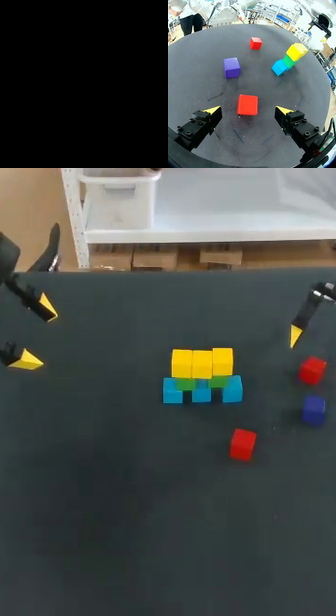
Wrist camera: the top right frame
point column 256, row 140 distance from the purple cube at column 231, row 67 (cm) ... 14.4
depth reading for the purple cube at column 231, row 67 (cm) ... 13.0
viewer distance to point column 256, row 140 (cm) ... 10.7
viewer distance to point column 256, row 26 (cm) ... 33.8
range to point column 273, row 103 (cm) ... 14.9
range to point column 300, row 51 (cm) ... 13.0
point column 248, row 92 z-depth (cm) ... 14.7
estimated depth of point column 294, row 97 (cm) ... 17.0
